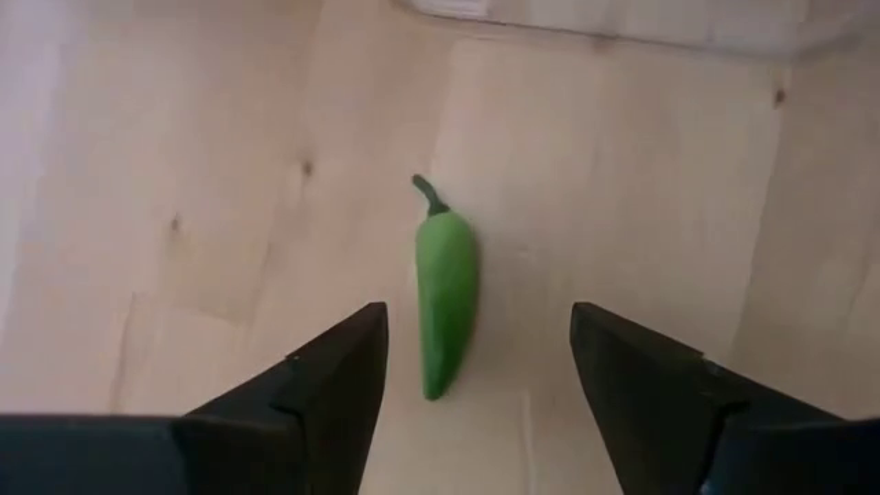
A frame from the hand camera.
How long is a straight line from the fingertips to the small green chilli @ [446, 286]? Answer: The gap is 23 millimeters.
